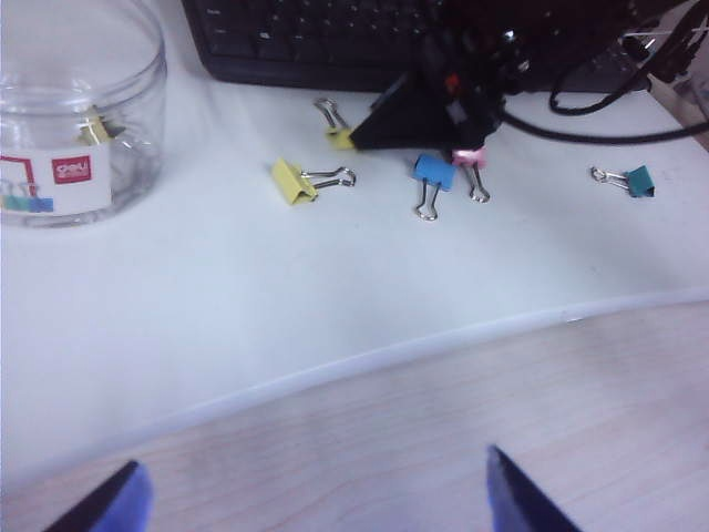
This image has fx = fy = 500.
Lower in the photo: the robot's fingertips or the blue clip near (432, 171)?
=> In the photo, the robot's fingertips appear lower than the blue clip near (432, 171).
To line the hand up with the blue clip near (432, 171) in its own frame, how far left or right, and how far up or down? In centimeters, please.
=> Move the gripper 5.1 cm to the right and 2.2 cm down.
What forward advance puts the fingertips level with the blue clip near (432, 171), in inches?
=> 9.7 in ahead.
